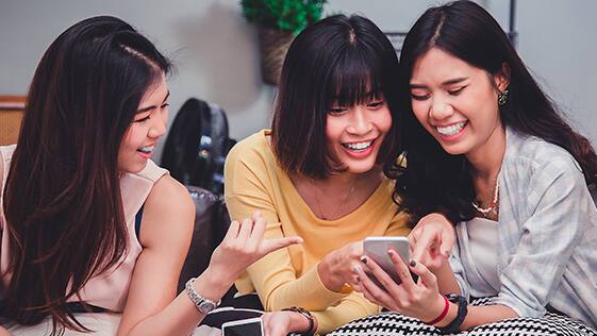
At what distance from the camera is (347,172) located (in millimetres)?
2215

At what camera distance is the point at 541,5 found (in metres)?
4.47

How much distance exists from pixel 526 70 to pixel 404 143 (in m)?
0.31

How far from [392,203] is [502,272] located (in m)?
0.36

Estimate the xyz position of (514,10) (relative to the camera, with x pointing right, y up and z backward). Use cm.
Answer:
(101, 74, -442)

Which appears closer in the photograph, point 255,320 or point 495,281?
point 255,320

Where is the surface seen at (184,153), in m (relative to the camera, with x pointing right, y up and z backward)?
(-0.45, 0.06, -3.74)

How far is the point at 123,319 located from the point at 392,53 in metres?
0.82

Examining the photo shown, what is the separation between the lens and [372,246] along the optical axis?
5.68 ft

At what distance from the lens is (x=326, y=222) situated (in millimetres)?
2202

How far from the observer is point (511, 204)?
202 cm

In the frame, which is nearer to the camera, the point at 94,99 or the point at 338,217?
the point at 94,99

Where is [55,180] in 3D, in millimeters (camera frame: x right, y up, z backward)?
(-475, -24, -1857)

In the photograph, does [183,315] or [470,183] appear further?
[470,183]

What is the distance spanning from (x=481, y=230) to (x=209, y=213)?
2.25 feet

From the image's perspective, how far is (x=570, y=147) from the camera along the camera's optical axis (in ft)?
6.68

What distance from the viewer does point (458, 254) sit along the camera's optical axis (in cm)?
216

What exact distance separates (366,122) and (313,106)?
0.12m

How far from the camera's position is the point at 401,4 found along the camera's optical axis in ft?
14.8

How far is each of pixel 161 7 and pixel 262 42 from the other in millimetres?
490

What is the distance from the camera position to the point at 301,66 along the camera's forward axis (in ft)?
6.82
